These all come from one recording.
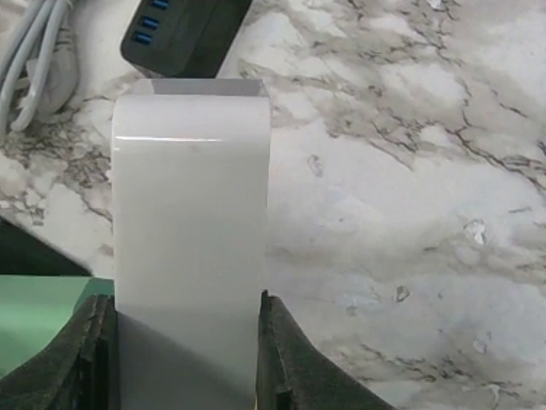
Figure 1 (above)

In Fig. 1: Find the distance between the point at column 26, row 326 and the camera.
153 mm
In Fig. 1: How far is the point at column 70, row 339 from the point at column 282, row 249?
228 mm
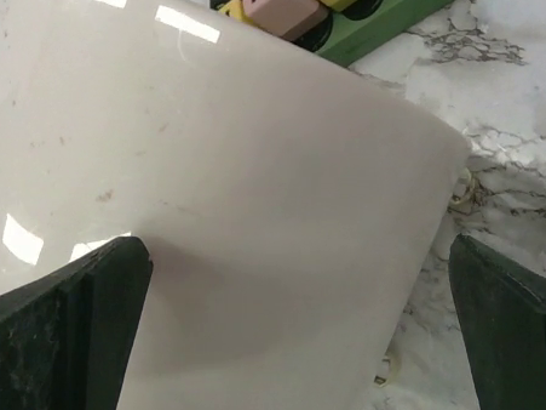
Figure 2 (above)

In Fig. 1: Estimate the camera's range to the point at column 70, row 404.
87 mm
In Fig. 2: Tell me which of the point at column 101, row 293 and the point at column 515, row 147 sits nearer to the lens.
The point at column 101, row 293
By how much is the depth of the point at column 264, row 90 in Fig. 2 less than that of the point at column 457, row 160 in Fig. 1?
160 mm
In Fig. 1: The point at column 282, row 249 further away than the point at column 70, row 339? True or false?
True
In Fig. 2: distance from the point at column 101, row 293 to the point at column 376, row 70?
296 mm
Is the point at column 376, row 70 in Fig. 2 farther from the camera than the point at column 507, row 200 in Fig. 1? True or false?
True
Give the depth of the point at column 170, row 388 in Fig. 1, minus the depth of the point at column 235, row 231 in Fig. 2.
-25 mm
